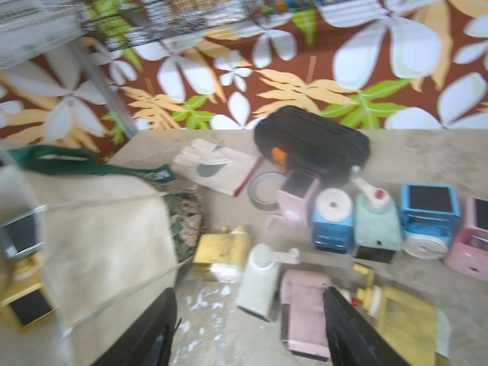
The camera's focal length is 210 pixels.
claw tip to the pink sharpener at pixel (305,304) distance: 184 mm
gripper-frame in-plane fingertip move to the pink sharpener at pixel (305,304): right 66 mm / down 142 mm
